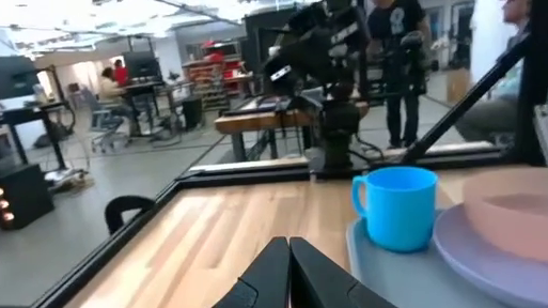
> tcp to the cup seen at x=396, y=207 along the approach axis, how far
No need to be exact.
~292mm
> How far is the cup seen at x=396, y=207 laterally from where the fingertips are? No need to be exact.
Right 152mm
